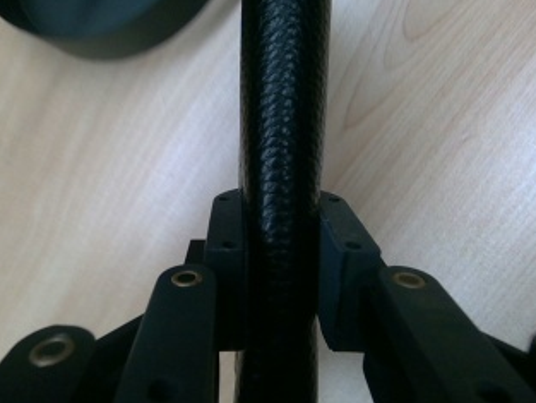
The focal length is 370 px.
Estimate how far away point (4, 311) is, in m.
0.233
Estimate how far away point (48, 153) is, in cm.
22.2
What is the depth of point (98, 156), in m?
0.212
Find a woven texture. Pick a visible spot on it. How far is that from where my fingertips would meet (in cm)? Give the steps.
Where the fingertips would meet: pixel (271, 223), depth ≈ 11.4 cm
Woven texture: pixel (285, 122), depth ≈ 8.8 cm
Forward = object depth − fingertip depth = 8.8 − 11.4 = -2.6 cm
Right of the fingertips ≈ 0.1 cm
Down from the fingertips ≈ -2.6 cm
Total distance = √(forward² + right² + down²) = √((-2.6)² + 0.1² + (-2.6)²) = 3.7 cm
